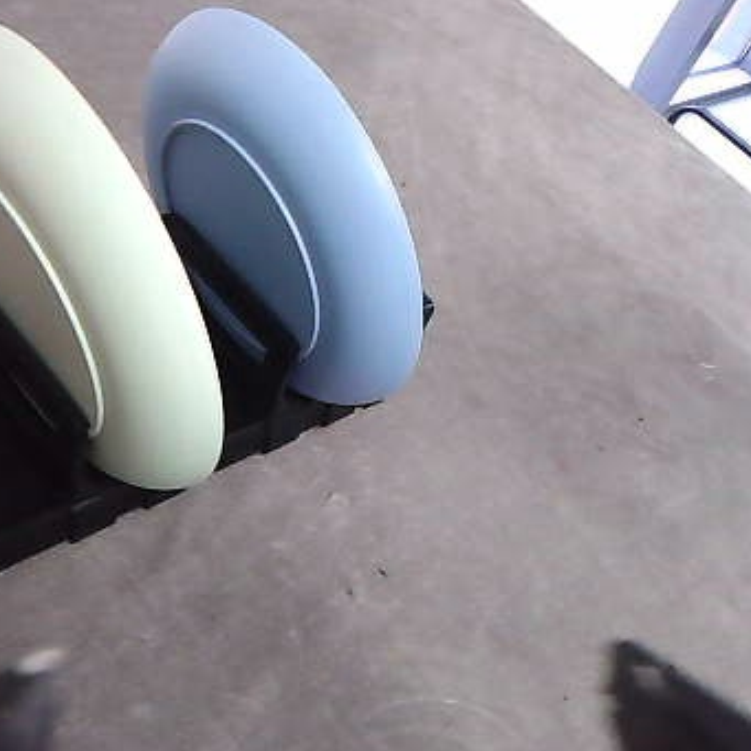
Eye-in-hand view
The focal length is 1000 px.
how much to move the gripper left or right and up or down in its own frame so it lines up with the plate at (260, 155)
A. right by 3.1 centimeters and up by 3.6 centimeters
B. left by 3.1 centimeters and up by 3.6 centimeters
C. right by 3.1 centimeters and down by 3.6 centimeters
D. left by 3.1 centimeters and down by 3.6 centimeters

B.

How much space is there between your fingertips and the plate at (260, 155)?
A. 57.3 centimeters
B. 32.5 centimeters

B.

